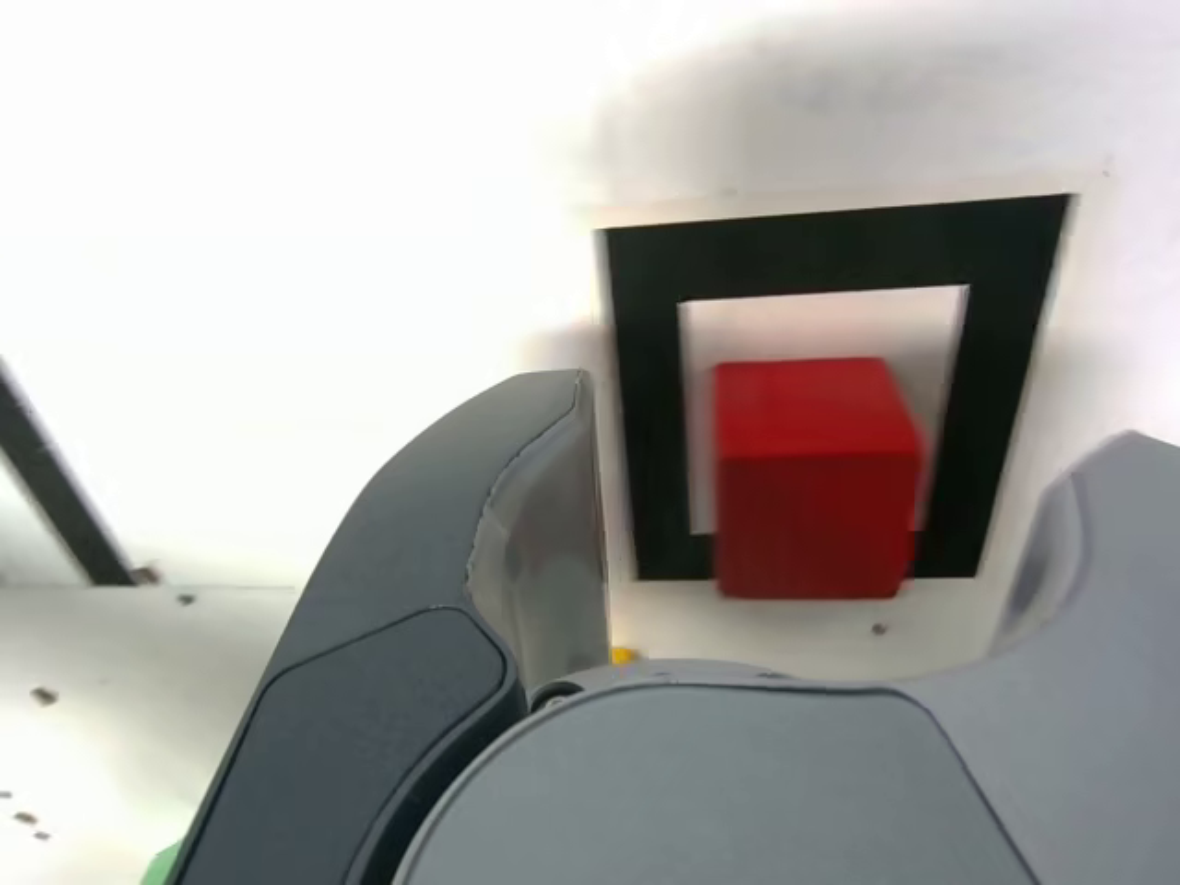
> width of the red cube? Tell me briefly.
Edge to edge, the red cube spans 3.9 cm.
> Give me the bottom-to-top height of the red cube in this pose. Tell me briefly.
In this pose, the height of the red cube is 3.9 cm.
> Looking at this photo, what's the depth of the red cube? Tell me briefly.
The red cube is at a depth of 14.2 cm.
